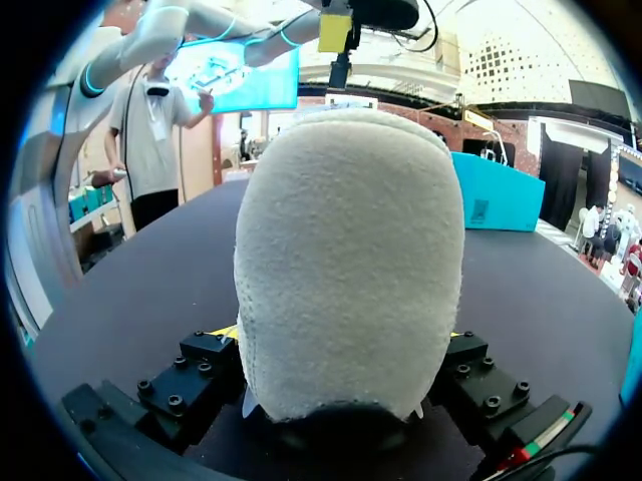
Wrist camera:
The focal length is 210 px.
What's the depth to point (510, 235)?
around 332 millimeters
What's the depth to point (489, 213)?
around 338 millimeters
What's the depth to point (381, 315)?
around 47 millimeters
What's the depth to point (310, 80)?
around 4719 millimeters
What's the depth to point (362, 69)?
around 4263 millimeters
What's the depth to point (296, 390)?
around 46 millimeters
